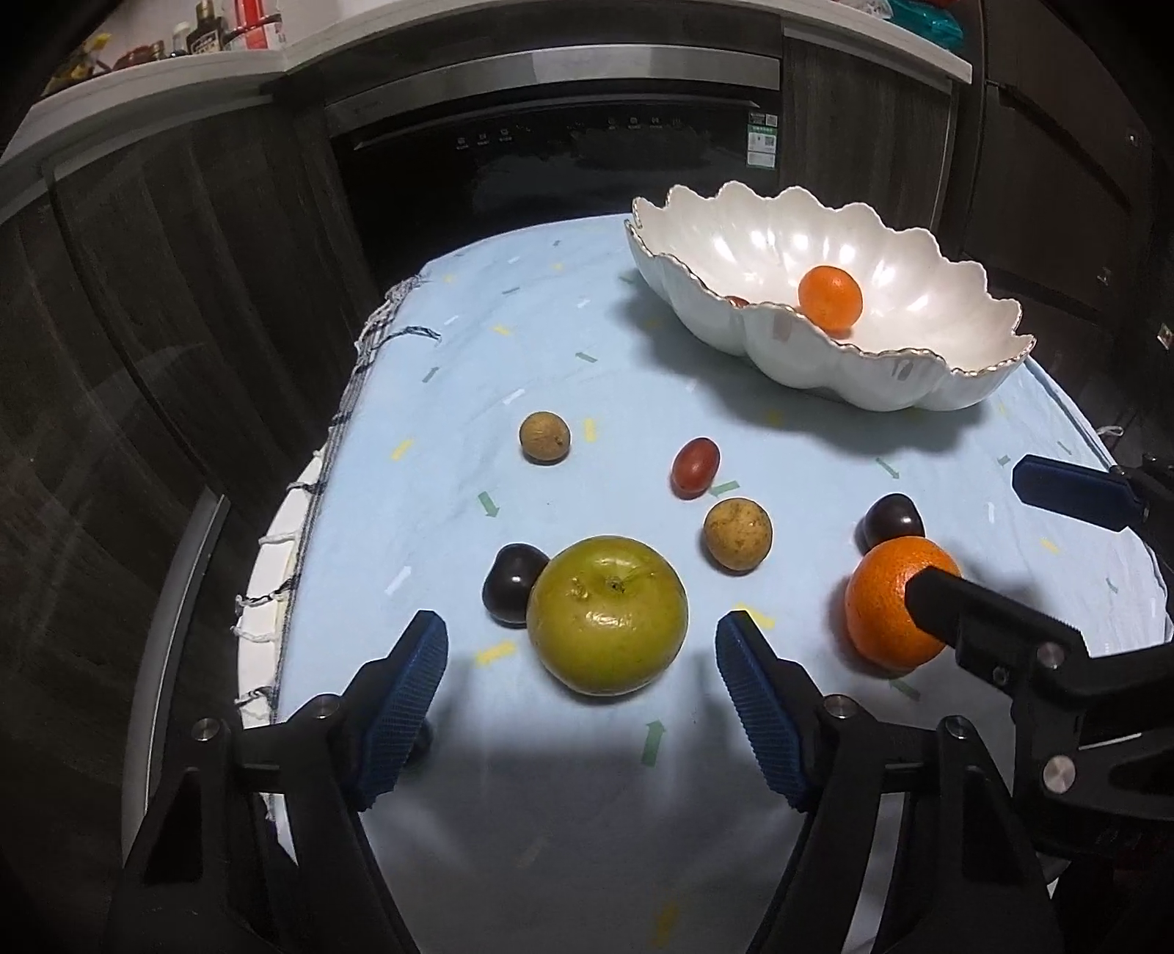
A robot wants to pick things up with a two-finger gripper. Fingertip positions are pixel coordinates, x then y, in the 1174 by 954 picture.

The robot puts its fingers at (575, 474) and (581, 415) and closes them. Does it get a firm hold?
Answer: No

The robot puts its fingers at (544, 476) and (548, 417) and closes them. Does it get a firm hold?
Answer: Yes

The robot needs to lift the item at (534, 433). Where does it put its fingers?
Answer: [[478, 441], [620, 446]]

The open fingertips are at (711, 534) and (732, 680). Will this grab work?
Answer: No

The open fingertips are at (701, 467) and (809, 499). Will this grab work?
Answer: No

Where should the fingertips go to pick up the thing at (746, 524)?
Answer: [[675, 522], [793, 565]]

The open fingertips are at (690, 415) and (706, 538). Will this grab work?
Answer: No

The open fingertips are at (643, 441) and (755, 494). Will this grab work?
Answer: Yes

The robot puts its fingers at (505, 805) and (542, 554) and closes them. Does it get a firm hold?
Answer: No

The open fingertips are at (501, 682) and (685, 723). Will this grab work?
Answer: No

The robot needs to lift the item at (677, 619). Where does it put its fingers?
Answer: [[507, 641], [709, 627]]

